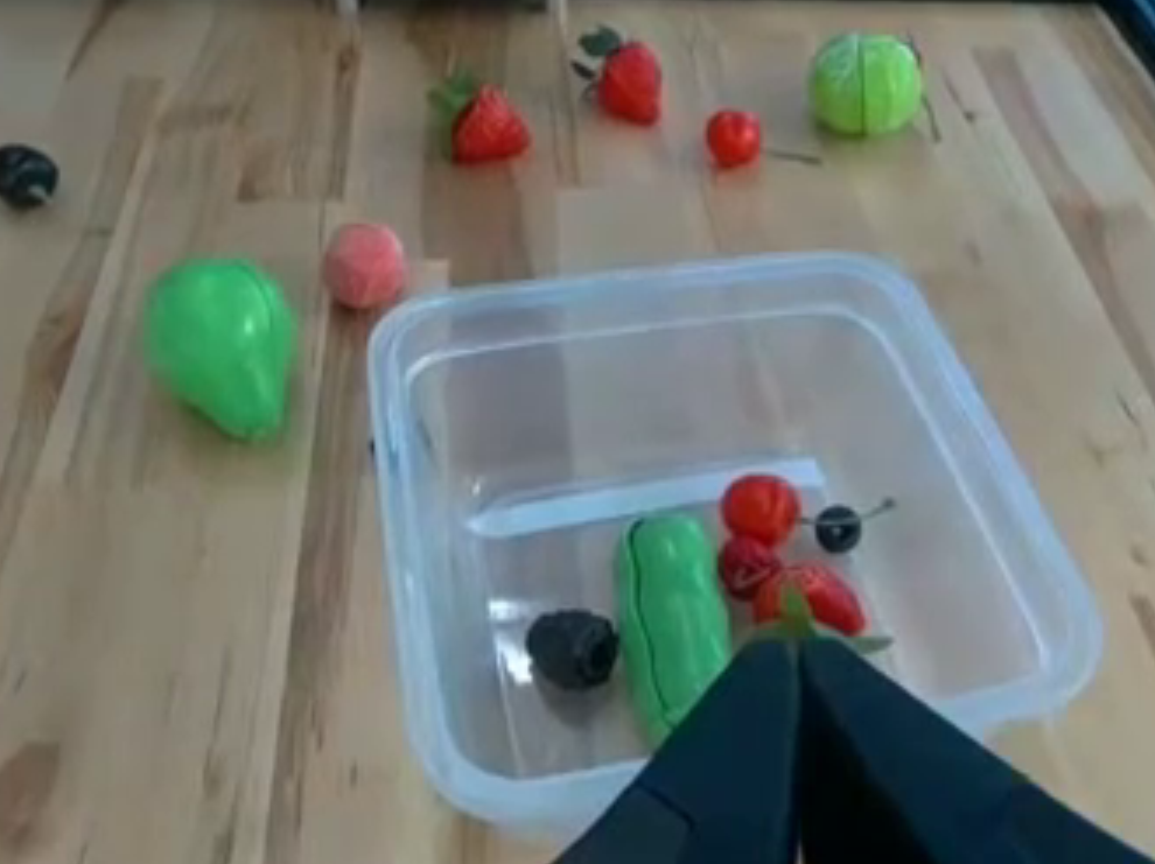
To fit around the bright green ball seen at (866, 75), the fingers should spread 5 cm.
The photo places the dark berry seen at (572, 634) at a depth of 33 cm.
In this photo, of the red berry seen at (757, 501) and the bright green ball seen at (866, 75), the more distant one is the bright green ball.
